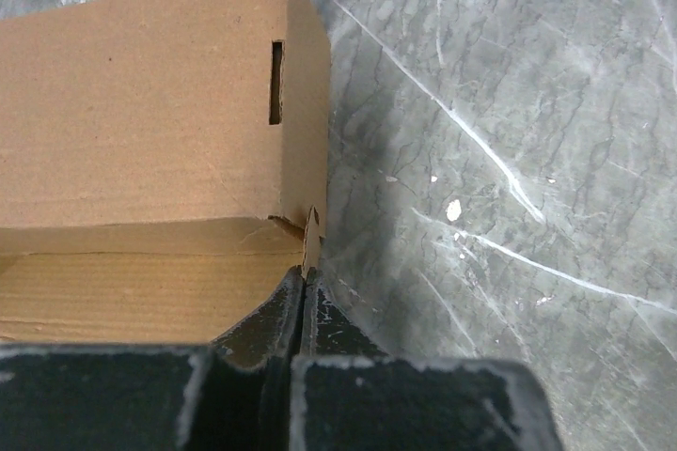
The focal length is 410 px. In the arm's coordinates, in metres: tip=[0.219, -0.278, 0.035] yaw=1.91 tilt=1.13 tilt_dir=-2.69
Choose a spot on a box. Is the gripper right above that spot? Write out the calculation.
Box: pixel (128, 115)
Going straight down, the gripper lands at: (323, 281)
Offset right in the picture ≈ -0.058 m
Offset up in the picture ≈ 0.054 m
Picture right, in the arm's axes = (cos(yaw), sin(yaw)) = (cos(1.91), sin(1.91)) = (-0.333, 0.943)
Picture up, in the arm's axes = (-sin(yaw), cos(yaw)) = (-0.943, -0.333)
Move = offset right × picture right + offset up × picture up = -0.058 × (-0.333, 0.943) + 0.054 × (-0.943, -0.333) = (-0.032, -0.073) m
Goal = tip + move = (0.219, -0.278) + (-0.032, -0.073) = (0.187, -0.351) m
Distance to move = √((-0.032)² + (-0.073)²) = 0.080 m
Lined up (within 0.02 m)? 0.080 ≥ 0.02, so no
